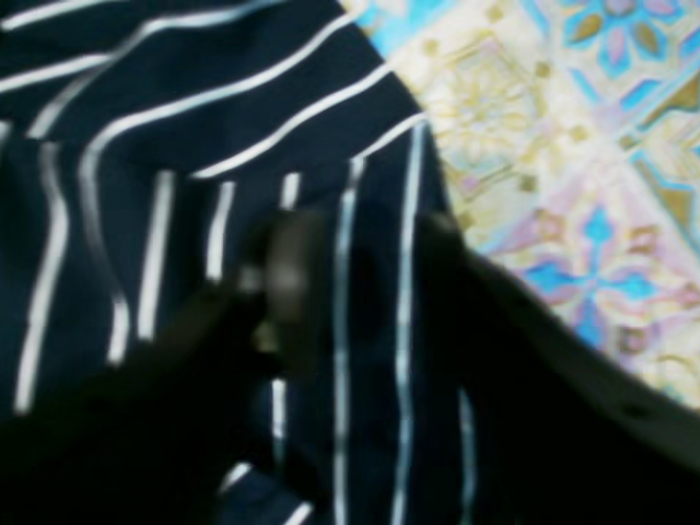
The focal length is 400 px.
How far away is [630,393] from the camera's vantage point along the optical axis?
5.7cm

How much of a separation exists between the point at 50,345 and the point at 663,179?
0.267 m

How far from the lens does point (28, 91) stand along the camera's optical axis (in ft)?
0.535

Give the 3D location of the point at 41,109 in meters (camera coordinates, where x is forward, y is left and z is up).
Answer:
(0.164, 0.123, 0.061)

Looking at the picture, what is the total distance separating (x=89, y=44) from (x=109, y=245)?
0.083 metres

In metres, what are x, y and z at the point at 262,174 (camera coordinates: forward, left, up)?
(0.147, 0.032, 0.032)

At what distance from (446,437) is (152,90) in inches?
6.79

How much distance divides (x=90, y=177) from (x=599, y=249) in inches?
8.46

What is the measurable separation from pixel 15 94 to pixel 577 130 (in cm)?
23.6

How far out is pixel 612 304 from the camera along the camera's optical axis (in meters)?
0.173

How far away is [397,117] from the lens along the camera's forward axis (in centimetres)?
16.4

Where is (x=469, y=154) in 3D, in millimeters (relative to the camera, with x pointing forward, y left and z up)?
(172, -52, 47)

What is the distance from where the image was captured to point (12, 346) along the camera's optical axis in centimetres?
15.7

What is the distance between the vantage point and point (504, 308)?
3.18 inches

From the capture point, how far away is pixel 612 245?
0.570ft

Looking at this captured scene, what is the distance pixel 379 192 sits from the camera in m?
0.145

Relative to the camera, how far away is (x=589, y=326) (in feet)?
0.562

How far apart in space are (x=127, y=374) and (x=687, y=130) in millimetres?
237
